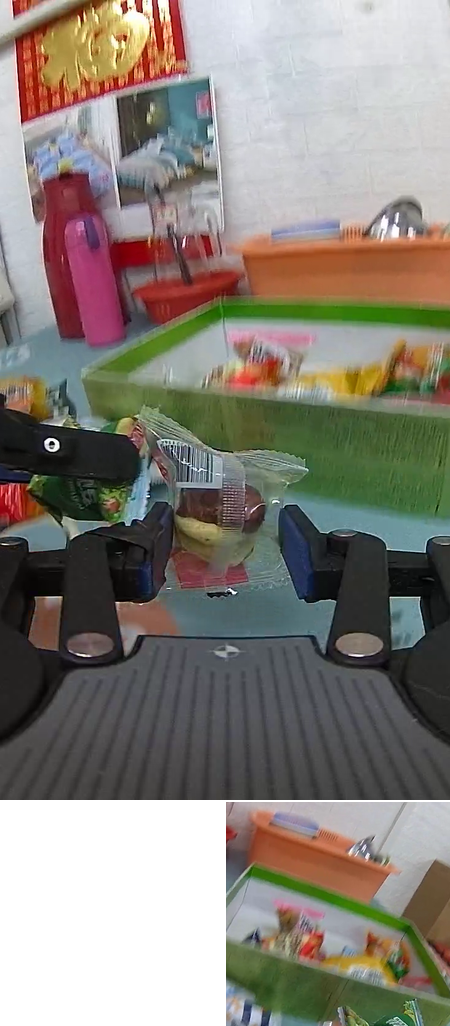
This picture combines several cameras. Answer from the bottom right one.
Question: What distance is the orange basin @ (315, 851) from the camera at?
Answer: Depth: 477 millimetres.

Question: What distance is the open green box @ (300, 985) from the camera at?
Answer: Depth: 240 millimetres.

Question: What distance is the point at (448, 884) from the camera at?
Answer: Depth: 825 millimetres.

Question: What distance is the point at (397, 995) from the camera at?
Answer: Depth: 253 millimetres.

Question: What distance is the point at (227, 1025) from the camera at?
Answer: Depth: 176 millimetres.

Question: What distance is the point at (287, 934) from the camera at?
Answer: Depth: 310 millimetres.

